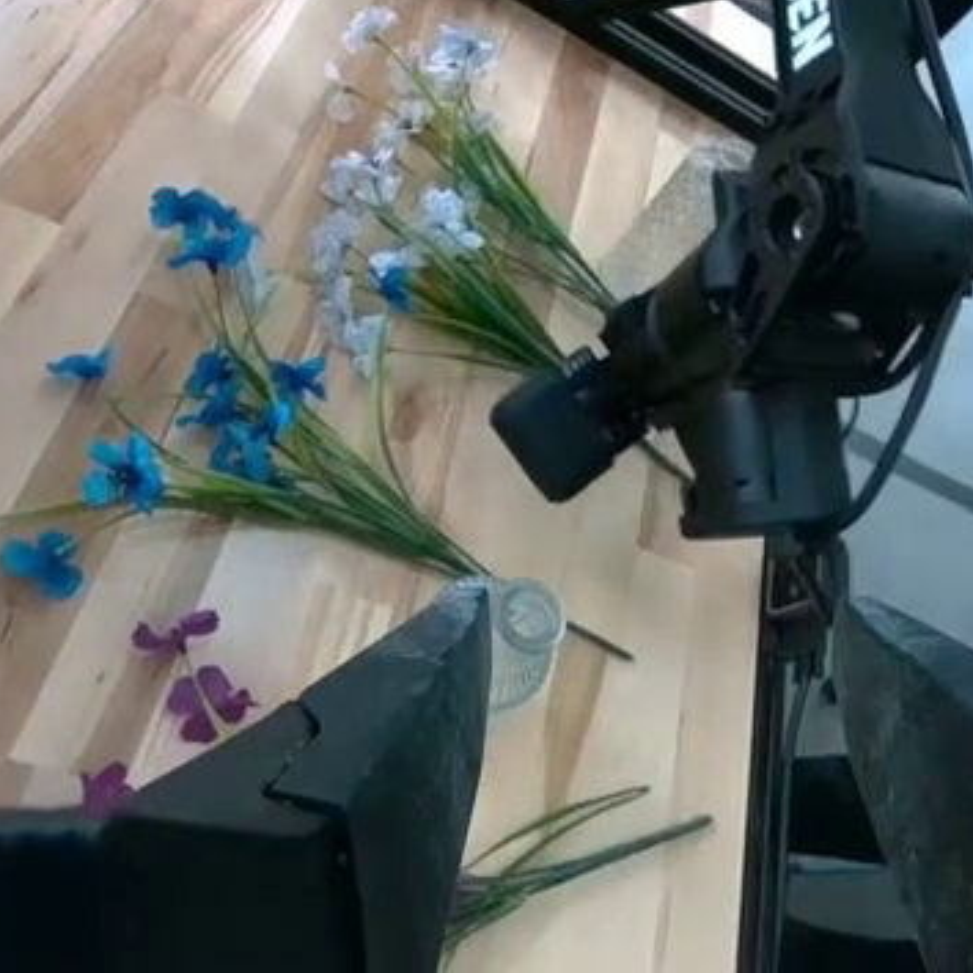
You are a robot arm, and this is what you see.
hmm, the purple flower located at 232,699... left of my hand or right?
Left!
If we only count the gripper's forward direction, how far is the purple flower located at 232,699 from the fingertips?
23.4 cm in the pointing direction.
